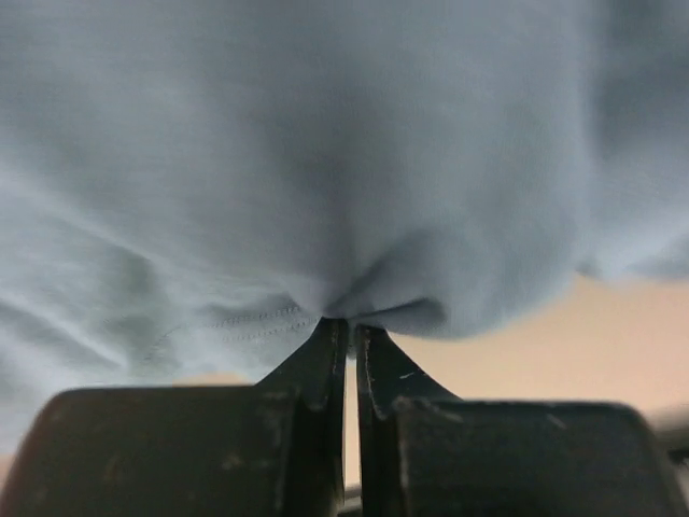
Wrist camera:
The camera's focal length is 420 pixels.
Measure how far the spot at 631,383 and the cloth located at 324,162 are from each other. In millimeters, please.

About 150 mm.

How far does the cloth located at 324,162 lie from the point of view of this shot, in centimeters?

About 10.7 cm.

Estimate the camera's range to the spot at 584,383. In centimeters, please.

About 16.6 cm.

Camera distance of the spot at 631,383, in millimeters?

About 164 mm.

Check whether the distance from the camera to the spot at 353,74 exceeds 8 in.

Nope.

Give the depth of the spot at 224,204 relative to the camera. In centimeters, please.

About 11.0 cm.

